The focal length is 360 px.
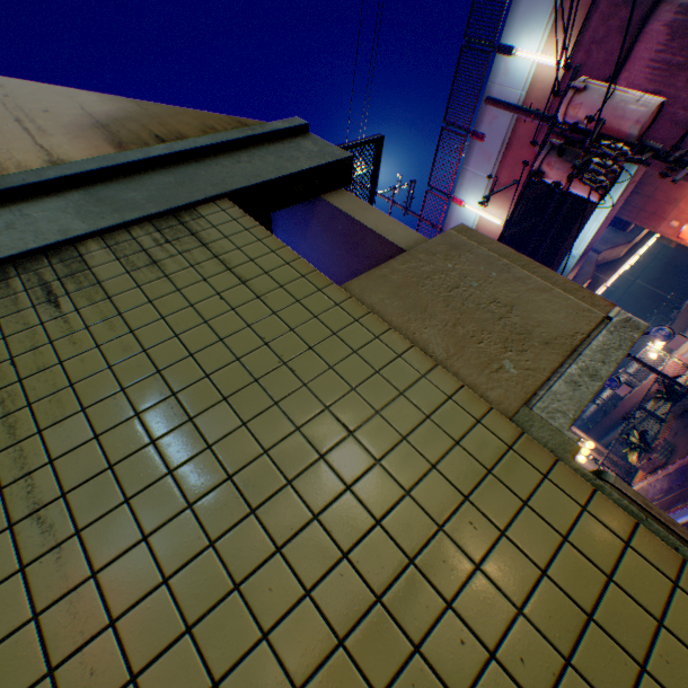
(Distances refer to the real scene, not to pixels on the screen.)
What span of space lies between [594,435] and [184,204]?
3033 centimetres

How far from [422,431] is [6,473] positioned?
139 centimetres

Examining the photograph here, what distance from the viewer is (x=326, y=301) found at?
5.88 ft

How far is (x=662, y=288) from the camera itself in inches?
1802

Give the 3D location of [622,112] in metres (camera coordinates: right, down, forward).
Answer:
(5.39, -4.50, 6.94)

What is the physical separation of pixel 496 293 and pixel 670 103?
11.2 m

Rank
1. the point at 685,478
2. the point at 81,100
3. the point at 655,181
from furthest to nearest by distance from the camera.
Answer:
the point at 655,181, the point at 685,478, the point at 81,100

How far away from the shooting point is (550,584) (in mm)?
1063

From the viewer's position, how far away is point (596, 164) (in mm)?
6933

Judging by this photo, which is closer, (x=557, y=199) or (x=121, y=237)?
(x=121, y=237)

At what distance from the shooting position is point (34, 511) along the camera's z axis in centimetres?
109

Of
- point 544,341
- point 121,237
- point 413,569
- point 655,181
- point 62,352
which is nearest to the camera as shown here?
point 413,569

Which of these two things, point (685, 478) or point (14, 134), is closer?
point (14, 134)

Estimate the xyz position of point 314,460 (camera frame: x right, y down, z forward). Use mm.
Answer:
(-103, 402, 1255)

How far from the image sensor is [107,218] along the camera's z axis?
208 centimetres

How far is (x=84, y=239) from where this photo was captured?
6.47 feet

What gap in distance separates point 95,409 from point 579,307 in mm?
2331

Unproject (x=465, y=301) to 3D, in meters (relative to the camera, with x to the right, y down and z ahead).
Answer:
(0.65, -0.23, 1.94)

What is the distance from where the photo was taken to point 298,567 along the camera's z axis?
3.43 feet

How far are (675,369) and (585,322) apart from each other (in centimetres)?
2435

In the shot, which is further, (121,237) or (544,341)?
(121,237)

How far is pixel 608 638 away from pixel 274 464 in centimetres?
105

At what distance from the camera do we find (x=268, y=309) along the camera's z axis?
1.73 meters
